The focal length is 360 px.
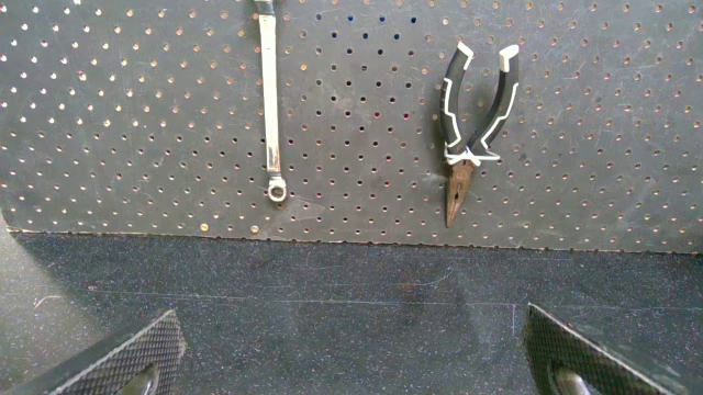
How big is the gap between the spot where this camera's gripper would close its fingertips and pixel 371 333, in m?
0.190

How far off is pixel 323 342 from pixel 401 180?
162 mm

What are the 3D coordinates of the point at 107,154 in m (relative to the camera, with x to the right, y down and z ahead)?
(-0.227, -0.042, 0.338)

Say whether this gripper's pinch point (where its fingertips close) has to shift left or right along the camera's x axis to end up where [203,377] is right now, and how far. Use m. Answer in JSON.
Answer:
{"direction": "left", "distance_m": 0.095}

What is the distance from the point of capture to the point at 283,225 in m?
0.362

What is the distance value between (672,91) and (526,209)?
152 mm

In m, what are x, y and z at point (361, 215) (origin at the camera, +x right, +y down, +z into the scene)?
(0.018, 0.017, 0.356)

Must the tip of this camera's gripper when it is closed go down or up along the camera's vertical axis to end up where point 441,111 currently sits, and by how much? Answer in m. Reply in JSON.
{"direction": "up", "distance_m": 0.109}

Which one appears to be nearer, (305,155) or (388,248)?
(305,155)

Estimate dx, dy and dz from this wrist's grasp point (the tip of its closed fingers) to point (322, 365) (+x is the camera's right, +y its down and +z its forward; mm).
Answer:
(-16, 81, 152)

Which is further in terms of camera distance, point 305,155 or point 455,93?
point 305,155

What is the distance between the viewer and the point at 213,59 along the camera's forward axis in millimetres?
303

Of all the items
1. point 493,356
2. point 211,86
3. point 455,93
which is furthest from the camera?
point 211,86

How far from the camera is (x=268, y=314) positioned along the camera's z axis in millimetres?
286

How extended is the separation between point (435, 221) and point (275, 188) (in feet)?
0.532

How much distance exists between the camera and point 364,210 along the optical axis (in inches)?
13.93

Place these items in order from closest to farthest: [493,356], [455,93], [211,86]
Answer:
[493,356] < [455,93] < [211,86]

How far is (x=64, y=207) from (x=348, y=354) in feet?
1.065

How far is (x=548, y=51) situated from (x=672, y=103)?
0.399 ft

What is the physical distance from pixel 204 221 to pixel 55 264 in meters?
0.137

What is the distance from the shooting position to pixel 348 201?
350 millimetres

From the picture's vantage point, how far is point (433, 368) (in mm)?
248

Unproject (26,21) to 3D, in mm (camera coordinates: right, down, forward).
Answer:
(-264, -147, 294)

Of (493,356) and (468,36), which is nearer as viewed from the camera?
(493,356)

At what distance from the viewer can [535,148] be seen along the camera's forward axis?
32.7cm

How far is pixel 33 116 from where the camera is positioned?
12.82 inches

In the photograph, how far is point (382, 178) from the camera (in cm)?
34.1
